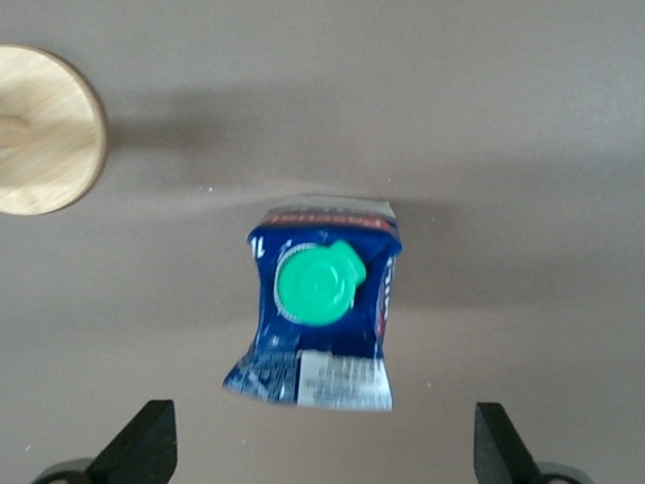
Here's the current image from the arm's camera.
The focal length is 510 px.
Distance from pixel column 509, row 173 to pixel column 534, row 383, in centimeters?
Approximately 17.1 cm.
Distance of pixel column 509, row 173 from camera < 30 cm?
No.
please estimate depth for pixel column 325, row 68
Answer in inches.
Approximately 14.6 in.
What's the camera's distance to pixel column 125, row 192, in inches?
Approximately 15.5 in.
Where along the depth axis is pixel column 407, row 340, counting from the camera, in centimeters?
Approximately 40.0 cm.
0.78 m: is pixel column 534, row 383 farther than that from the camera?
No.
